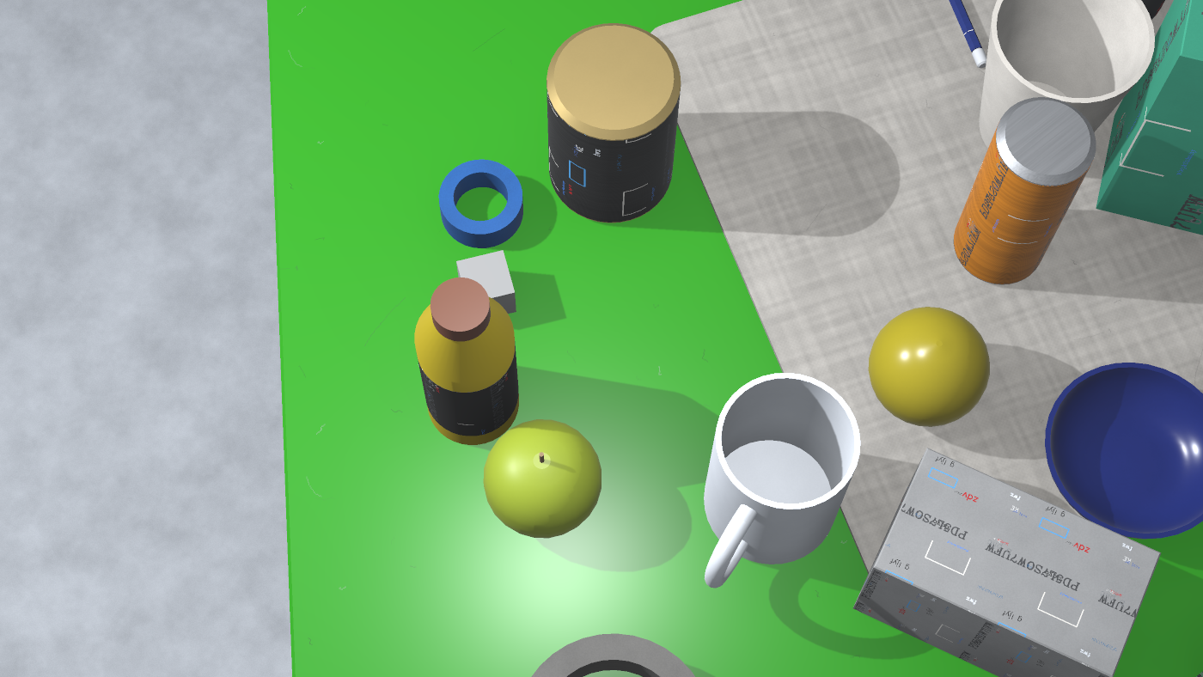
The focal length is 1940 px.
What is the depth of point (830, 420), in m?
1.029
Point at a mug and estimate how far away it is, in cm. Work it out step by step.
Location: (778, 462)
Endpoints: (708, 471), (843, 497)
Size in pixels = √((843 − 708)² + (497 − 471)²) = 137 px
Real size ≈ 7.2 cm
Depth = focal length × real size ÷ size in pixels = 1940 × 7.2 ÷ 137 = 102.0 cm
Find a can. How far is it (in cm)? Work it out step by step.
Location: (1023, 189)
Endpoints: (979, 172), (1067, 210)
Size in pixels = √((1067 − 979)² + (210 − 172)²) = 96 px
Real size ≈ 5.1 cm
Depth = focal length × real size ÷ size in pixels = 1940 × 5.1 ÷ 96 = 103.1 cm
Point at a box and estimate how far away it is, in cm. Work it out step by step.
Location: (1005, 576)
Endpoints: (888, 528), (1128, 636)
Size in pixels = √((1128 − 888)² + (636 − 528)²) = 263 px
Real size ≈ 13.0 cm
Depth = focal length × real size ÷ size in pixels = 1940 × 13.0 ÷ 263 = 95.9 cm
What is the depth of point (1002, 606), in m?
0.978
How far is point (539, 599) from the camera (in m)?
1.064
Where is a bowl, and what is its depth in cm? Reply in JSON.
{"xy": [1130, 449], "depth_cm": 109.4}
